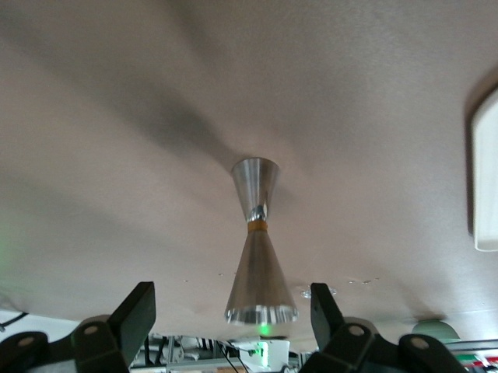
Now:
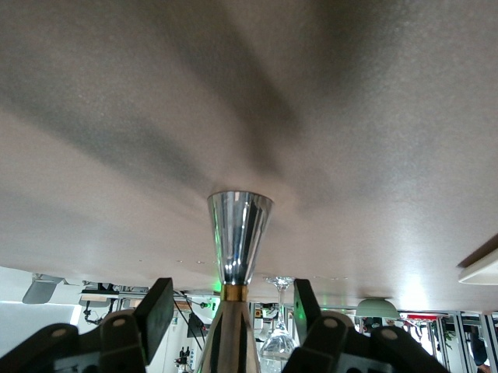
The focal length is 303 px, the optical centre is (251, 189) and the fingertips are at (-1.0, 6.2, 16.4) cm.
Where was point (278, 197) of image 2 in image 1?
[282, 160]
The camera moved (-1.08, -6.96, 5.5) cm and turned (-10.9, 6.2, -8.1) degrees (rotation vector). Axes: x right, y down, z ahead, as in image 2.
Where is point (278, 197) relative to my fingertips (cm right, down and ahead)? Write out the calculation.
Match in image 1: (282, 160)
Lens distortion: small
Corrected for the turn = (282, 160) rotated by (10.9, -6.2, 8.1) degrees = (258, 103)
Shift in y = 103 − 197 = -94 px
Pixels from centre = 103 − 189 = -86 px
Depth = (focal length × move down − pixels from centre × move ahead) ÷ shift = (303 × (-6.96) − (-86) × 5.5) ÷ (-94) = (-2108.88 − (-473)) ÷ (-94) = -1635.88 ÷ (-94) = 17.4 cm
Right of the camera = (x − centre x) × depth ÷ focal length = (278 − 251) × 17.4 ÷ 303 = 1.6 cm
Down from the camera = (y − centre y) × depth ÷ focal length = (197 − 189) × 17.4 ÷ 303 = 0.5 cm
Offset = (right, down, depth) − fingertips = (1.6, 0.5, 17.4) − (-1.0, 6.2, 16.4) = (2.6, -5.7, 1.0) cm
Between the fingers? no
